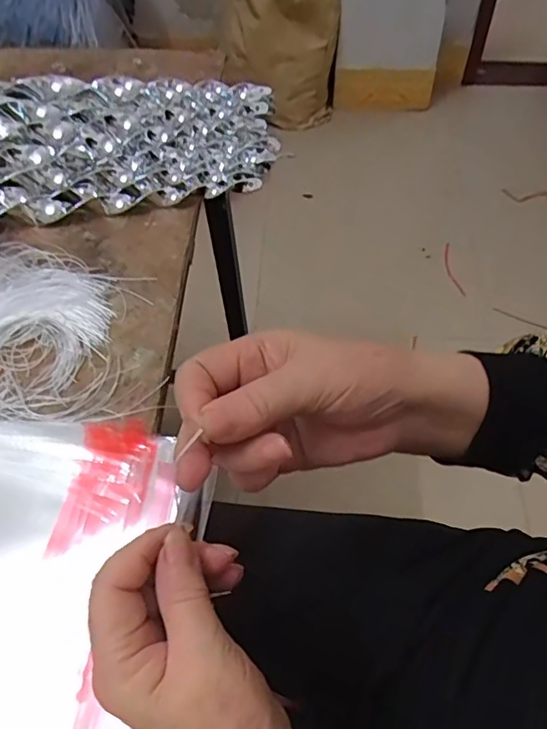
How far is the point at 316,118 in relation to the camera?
6.358ft

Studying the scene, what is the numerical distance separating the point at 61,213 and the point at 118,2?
1501mm

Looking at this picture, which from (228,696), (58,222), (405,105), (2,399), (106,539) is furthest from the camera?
(405,105)

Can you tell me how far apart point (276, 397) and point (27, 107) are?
0.45 metres

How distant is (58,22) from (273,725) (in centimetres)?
171.1

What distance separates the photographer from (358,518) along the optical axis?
43.6cm

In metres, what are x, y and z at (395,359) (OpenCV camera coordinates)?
(0.061, -0.001, 0.256)

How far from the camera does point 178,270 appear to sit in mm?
445

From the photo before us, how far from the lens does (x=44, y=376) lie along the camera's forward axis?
38.4 centimetres

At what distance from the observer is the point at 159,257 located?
45.6cm

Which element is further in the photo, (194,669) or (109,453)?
(109,453)

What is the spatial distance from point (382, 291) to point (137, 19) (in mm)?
1216

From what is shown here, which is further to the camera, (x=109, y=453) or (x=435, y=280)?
(x=435, y=280)

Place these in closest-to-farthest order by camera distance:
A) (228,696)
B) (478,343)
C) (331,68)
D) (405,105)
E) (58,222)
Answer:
1. (228,696)
2. (58,222)
3. (478,343)
4. (331,68)
5. (405,105)

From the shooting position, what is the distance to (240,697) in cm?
19.7

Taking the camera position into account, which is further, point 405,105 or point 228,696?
point 405,105

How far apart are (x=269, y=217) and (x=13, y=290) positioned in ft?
4.00

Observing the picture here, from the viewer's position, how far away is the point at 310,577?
15.23 inches

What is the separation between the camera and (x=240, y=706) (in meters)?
0.20

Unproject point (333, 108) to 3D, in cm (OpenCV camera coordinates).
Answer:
(22.4, -89.0, 200.8)

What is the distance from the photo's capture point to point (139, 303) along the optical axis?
424 millimetres

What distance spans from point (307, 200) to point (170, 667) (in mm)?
1590

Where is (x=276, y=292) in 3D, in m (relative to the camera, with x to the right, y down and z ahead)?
(0.013, -0.193, 1.550)
